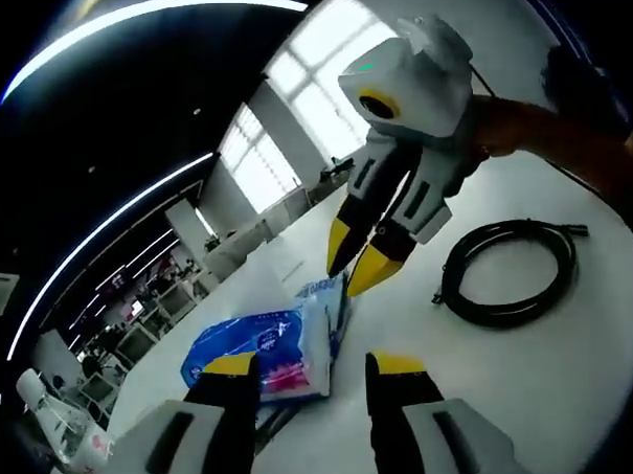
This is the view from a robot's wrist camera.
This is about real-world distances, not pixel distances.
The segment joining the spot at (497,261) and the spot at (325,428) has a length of 21.0 centimeters.
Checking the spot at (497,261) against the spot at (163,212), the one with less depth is the spot at (497,261).
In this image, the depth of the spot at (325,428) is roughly 12.0 centimeters.
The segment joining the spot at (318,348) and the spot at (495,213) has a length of 26.3 centimeters.
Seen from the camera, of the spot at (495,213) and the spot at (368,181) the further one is the spot at (495,213).
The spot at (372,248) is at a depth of 16.5 centimeters.
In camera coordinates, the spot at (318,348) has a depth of 16.0 centimeters.
